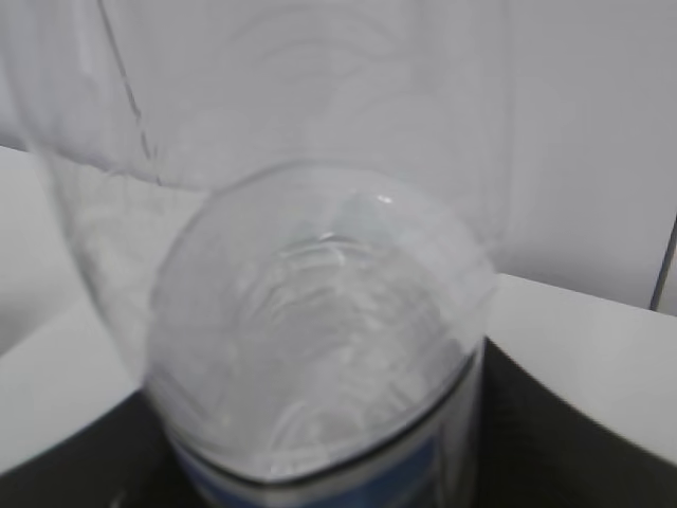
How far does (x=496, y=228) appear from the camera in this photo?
32.7cm

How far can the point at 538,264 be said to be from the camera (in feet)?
1.084

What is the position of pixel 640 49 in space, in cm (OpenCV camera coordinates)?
(13.5, -8.4, 23.6)

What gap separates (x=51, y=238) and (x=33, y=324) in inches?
4.34

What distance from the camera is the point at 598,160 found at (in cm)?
27.5

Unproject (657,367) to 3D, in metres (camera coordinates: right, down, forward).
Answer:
(0.158, 0.066, 0.261)

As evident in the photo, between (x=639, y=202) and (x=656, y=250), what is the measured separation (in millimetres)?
31

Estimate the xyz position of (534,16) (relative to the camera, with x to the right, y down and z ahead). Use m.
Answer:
(0.093, -0.105, 0.251)

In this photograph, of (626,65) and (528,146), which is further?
(528,146)

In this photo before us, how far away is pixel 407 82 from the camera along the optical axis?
0.991 feet

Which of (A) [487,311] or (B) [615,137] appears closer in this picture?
(B) [615,137]

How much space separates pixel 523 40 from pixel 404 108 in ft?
0.249

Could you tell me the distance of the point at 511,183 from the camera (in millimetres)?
307

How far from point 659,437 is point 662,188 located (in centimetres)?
12.1

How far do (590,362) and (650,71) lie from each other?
144 millimetres

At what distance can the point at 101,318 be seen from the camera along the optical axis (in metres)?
0.341

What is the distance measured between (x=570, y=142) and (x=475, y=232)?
80mm

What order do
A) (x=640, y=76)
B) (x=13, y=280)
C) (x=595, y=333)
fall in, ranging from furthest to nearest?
1. (x=13, y=280)
2. (x=595, y=333)
3. (x=640, y=76)

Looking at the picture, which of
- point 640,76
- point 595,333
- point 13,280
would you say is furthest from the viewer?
point 13,280

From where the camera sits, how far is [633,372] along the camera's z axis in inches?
10.30

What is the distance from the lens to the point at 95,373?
1.002 ft

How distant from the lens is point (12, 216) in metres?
0.478

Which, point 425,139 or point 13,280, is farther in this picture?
point 13,280
